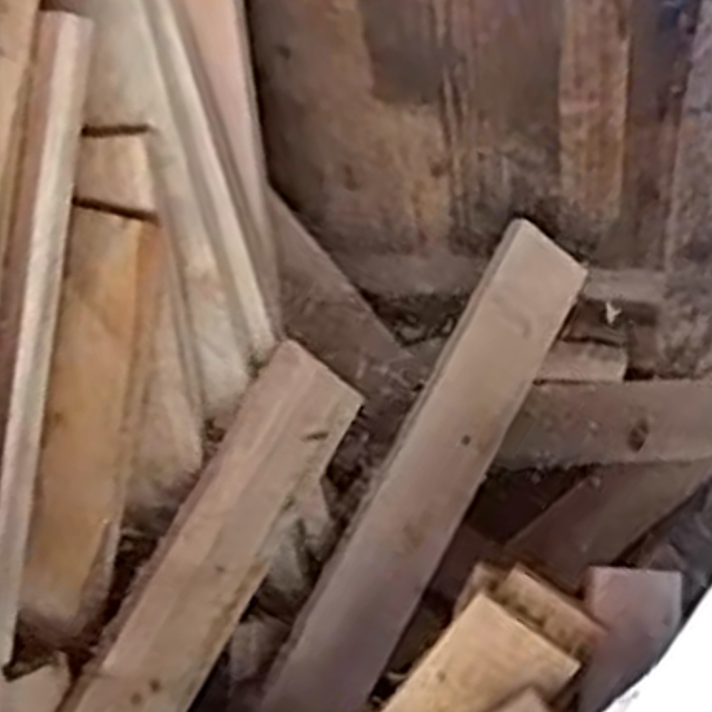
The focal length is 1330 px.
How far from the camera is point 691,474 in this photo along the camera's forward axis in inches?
45.93

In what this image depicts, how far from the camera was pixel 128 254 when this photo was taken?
34.17 inches

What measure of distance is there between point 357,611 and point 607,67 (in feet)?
1.42

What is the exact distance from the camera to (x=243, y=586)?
3.014 feet

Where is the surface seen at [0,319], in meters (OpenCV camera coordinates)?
(-0.212, -0.020, 0.837)

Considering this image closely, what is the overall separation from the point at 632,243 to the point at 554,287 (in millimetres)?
143

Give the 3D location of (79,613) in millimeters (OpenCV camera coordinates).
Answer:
(-182, 172, 897)

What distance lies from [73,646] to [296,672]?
15.6 centimetres

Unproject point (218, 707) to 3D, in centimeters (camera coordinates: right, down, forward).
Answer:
(-9.5, 24.5, 92.6)

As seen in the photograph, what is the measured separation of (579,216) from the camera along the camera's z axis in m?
1.08

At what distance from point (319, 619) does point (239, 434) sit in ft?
0.49

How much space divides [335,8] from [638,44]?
0.21 metres

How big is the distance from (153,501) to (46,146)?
0.25 metres

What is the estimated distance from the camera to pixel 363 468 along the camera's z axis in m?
1.19

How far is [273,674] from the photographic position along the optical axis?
0.95 metres

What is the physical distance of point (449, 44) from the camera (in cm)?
97.7

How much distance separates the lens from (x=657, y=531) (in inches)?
45.61

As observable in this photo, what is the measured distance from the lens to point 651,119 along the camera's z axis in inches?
39.14
